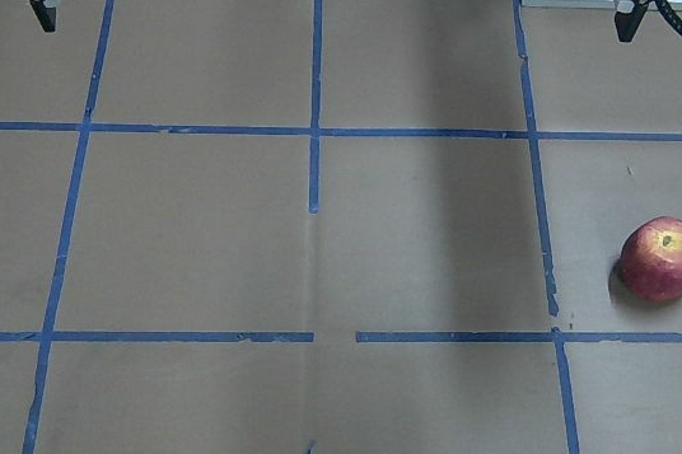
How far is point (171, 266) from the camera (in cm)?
88.8
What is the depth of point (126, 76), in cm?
99.3
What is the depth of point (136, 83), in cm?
99.1
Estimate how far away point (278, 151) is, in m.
0.954
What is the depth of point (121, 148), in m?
0.948
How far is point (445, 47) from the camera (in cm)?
103.9
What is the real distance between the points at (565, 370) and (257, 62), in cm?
48.5
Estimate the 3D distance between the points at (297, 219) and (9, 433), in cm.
33.2
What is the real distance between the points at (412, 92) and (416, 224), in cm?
16.9
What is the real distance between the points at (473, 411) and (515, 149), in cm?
30.1
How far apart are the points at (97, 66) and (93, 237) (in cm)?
21.5
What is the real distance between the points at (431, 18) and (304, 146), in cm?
23.3
